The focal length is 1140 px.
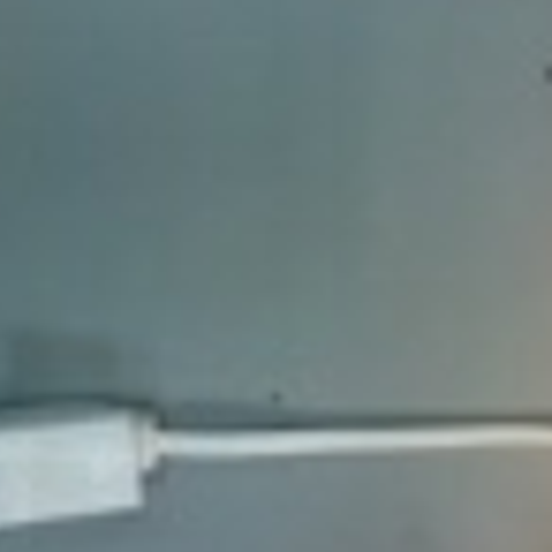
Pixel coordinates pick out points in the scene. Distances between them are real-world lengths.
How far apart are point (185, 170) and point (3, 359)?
8.0cm

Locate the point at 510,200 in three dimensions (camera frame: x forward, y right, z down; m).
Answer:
(0.320, 0.066, -0.021)

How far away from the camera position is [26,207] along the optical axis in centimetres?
32.8

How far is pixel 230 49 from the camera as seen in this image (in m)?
0.31

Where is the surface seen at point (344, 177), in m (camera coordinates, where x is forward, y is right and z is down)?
(0.320, 0.019, -0.027)

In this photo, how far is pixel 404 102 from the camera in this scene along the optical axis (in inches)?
12.32

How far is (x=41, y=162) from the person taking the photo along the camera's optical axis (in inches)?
12.73

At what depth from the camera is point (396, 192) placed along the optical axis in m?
0.32

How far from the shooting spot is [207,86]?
0.31 metres

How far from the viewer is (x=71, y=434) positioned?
329 mm

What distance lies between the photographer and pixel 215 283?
332 millimetres

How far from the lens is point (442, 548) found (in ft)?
1.17

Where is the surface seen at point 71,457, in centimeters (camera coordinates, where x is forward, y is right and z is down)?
(33.0, -5.8, 5.2)

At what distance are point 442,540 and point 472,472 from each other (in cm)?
2.6

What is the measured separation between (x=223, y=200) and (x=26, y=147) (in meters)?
0.06

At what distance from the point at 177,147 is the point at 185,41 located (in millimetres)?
28

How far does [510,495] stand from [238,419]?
88 mm

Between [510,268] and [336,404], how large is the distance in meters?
0.07
